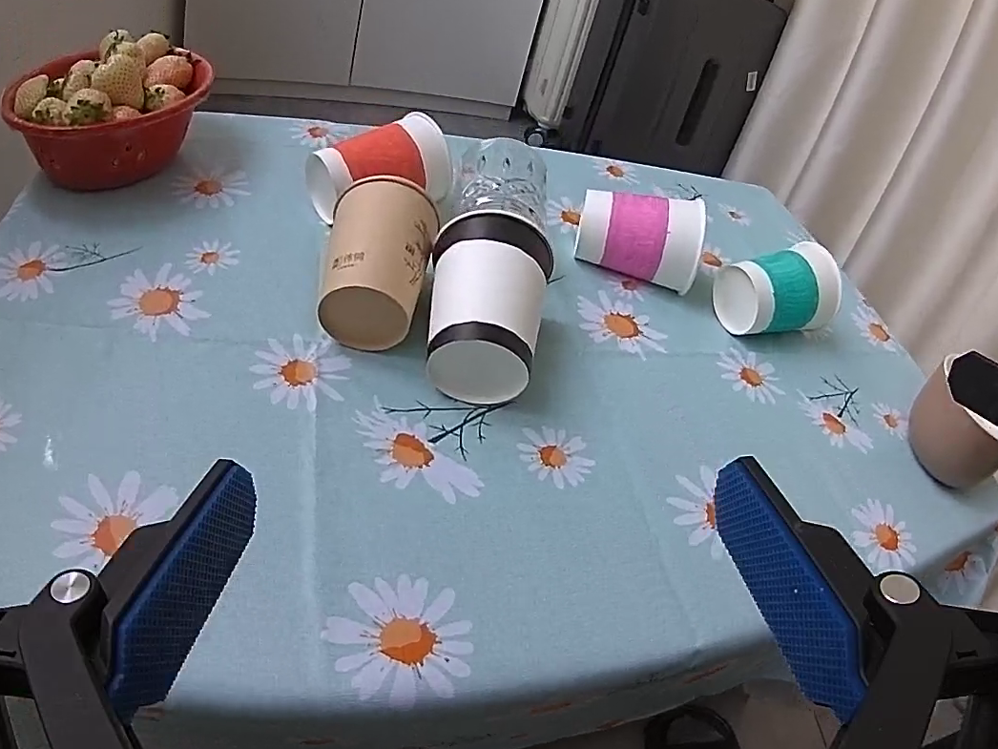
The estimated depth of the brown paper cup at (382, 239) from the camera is 320 millimeters.
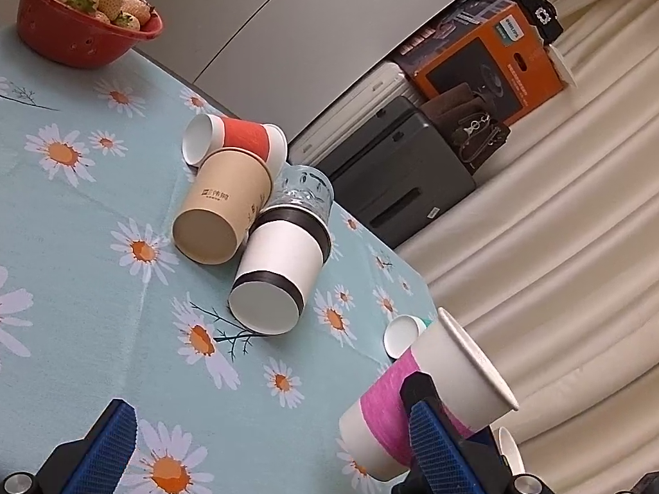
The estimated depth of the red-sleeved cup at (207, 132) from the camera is 351 millimeters.
